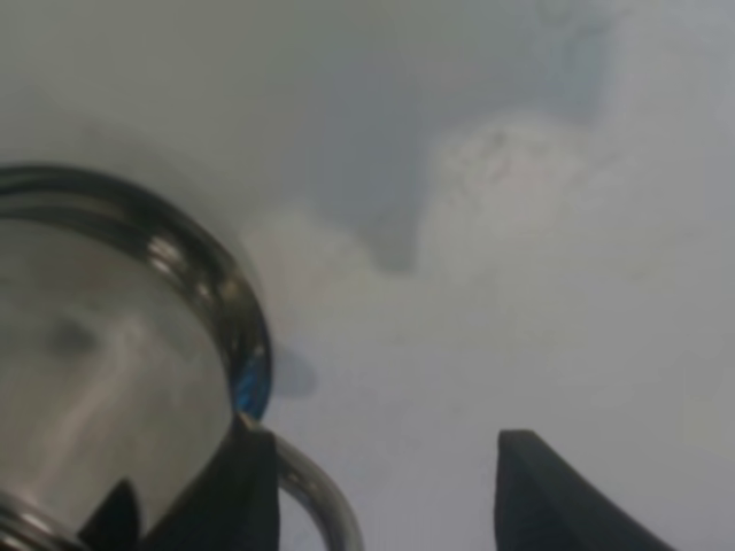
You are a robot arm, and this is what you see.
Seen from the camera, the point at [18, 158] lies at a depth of 18.9 centimeters.
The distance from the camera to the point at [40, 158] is 18.9 centimeters.
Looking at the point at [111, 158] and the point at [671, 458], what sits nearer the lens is the point at [111, 158].
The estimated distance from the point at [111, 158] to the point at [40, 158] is 1.9 centimeters.
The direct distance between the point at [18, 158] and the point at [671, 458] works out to 22.4 centimeters.
